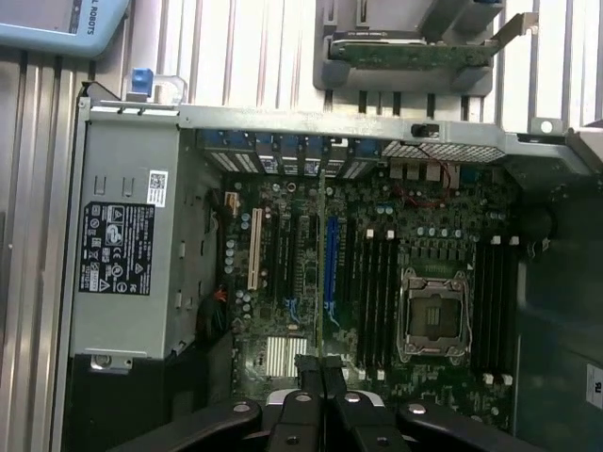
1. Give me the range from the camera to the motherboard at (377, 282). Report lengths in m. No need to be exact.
0.40 meters
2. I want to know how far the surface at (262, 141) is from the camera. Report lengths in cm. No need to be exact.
29 centimeters
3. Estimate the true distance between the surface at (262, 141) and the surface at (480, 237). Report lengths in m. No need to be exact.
0.26 meters
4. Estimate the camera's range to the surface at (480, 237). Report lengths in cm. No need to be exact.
40 centimeters
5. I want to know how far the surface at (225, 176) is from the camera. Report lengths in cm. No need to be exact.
41 centimeters
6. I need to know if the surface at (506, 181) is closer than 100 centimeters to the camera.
yes
